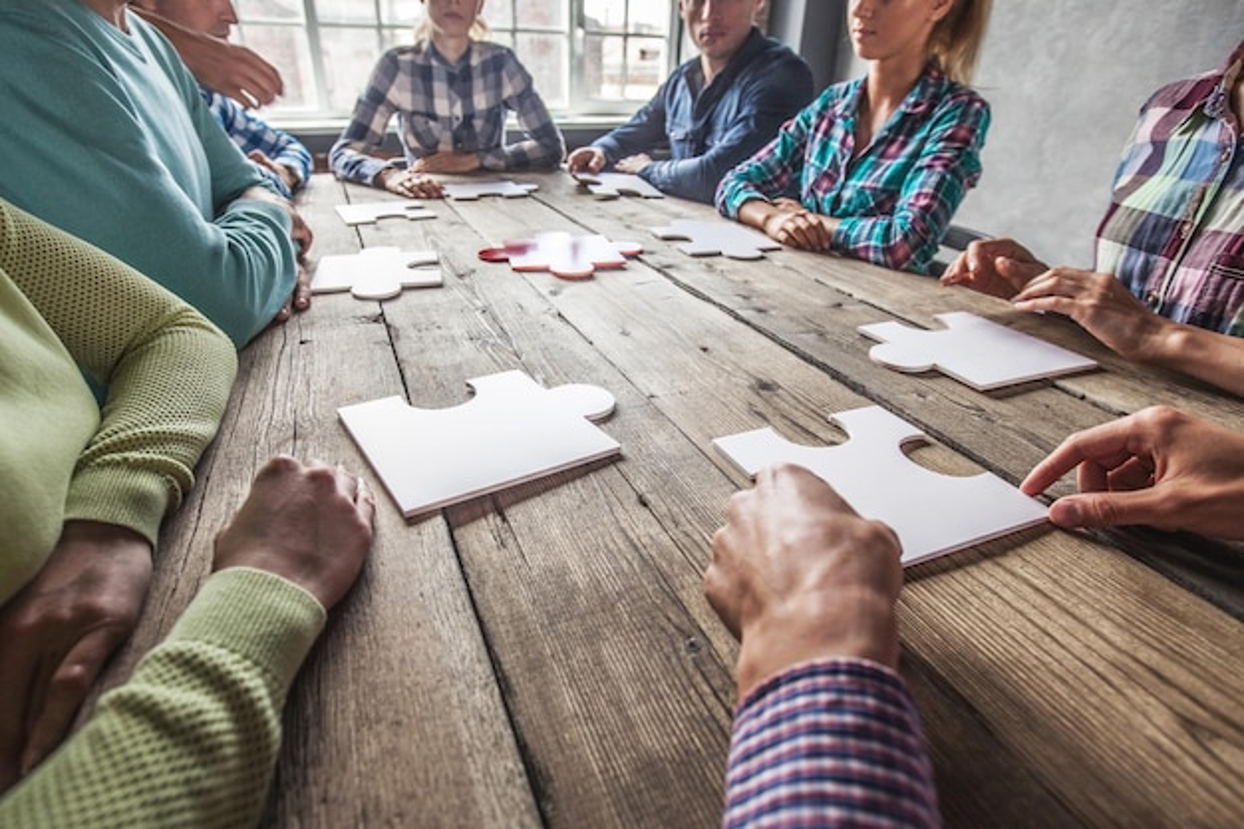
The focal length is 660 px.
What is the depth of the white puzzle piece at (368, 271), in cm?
127.7
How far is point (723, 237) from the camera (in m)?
1.63
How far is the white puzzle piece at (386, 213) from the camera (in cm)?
179.5
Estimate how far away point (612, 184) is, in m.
2.23
